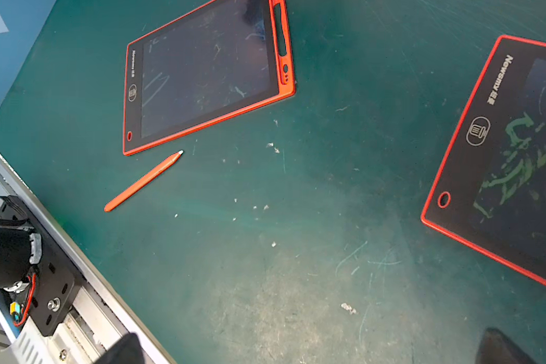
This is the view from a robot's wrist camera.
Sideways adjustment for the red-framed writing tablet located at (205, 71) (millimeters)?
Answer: 115 mm to the left
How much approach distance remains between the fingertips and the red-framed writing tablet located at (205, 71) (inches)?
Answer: Approximately 12.9 in
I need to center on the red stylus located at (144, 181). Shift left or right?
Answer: Left
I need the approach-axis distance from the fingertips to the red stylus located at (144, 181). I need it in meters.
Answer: Approximately 0.272 m
